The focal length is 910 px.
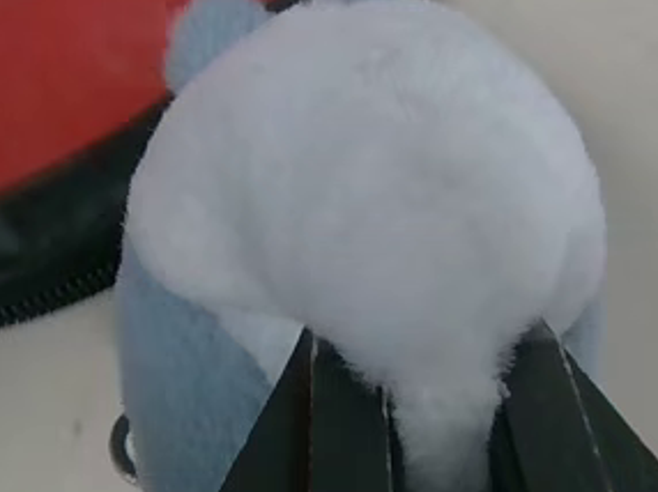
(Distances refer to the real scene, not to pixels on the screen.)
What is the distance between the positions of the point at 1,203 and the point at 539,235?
117 millimetres

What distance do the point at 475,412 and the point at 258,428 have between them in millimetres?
17

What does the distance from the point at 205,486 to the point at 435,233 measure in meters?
0.040

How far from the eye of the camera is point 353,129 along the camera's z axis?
0.078 m

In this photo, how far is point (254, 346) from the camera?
88 mm

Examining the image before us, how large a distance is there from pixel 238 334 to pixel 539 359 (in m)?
0.031

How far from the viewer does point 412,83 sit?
7.9 centimetres

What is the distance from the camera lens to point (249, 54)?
0.090 meters

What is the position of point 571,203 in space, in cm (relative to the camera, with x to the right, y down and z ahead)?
(2.2, -0.4, 8.2)

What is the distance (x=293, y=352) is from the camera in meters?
0.076

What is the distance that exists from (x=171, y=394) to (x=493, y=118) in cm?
4.6

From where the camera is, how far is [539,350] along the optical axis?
0.243 ft

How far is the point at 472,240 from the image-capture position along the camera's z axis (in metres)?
0.074

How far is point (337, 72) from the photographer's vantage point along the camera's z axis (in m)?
0.082

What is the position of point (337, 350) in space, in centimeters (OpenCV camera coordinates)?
(0.1, 0.8, 7.4)

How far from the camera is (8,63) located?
6.73 inches

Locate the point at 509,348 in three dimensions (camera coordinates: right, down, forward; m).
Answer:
(0.015, 0.008, 0.074)

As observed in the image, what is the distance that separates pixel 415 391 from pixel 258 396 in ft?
0.072
